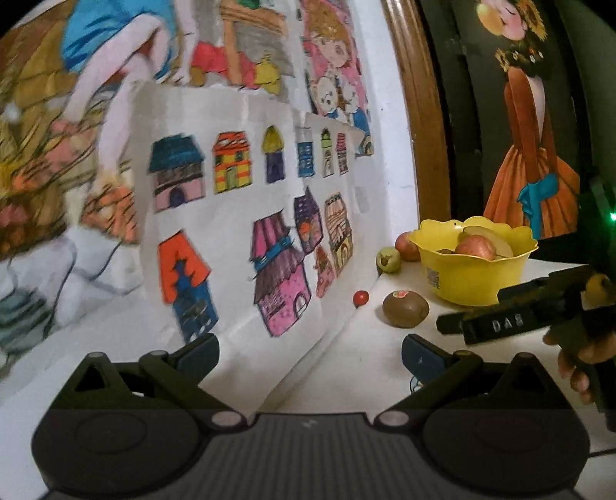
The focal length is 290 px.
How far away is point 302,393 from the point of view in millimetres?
294

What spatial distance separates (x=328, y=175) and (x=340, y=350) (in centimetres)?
23.0

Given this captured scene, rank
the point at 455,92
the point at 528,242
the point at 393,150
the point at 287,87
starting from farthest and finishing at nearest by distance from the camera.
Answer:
1. the point at 455,92
2. the point at 393,150
3. the point at 528,242
4. the point at 287,87

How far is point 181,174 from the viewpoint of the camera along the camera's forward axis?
0.172 m

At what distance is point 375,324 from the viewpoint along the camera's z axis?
405mm

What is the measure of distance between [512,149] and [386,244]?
613mm

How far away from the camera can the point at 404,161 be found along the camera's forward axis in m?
0.607

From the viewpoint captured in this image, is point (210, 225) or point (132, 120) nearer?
point (132, 120)

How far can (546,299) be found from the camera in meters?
0.142

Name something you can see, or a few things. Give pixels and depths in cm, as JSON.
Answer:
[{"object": "orange dress", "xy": [534, 177], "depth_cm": 74.9}, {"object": "small green fruit", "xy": [388, 259], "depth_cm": 54.6}]

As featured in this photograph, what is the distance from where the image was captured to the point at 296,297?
296 mm

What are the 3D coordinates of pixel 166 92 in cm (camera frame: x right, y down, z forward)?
(-9.7, -11.8, 14.9)

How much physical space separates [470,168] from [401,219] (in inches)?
13.48

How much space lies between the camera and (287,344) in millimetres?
278

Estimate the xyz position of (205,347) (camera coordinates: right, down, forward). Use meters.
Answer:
(-0.047, 0.036, 0.118)

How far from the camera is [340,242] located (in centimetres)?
38.9

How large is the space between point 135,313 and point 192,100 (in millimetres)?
151
